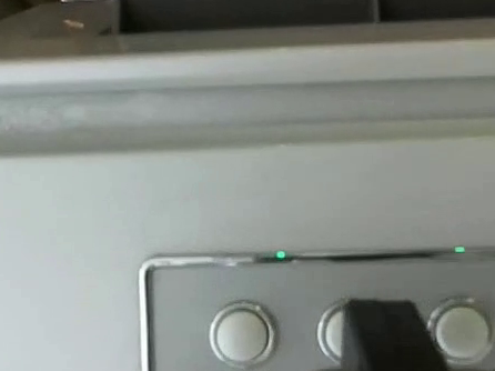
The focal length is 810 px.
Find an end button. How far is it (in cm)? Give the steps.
Position in the image: (242, 336)
Edge pixels: (209, 334), (274, 334)
Size in the image = 274 - 209 = 65 px
Real size ~ 1.6 cm
Distance from the camera = focal length * real size / size in the image = 810 * 1.6 / 65 = 19.9 cm
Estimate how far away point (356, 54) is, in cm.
19.3
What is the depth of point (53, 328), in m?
0.202
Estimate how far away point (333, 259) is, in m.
0.193
